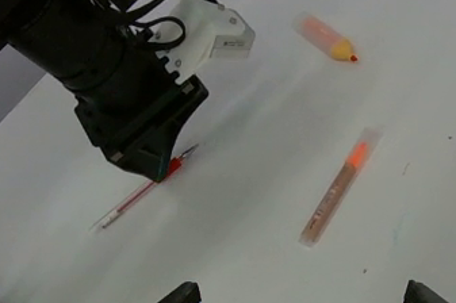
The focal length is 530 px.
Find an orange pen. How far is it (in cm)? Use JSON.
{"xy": [359, 153], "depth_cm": 46.6}
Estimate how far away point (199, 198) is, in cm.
50.2
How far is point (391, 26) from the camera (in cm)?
53.0
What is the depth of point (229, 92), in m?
0.560
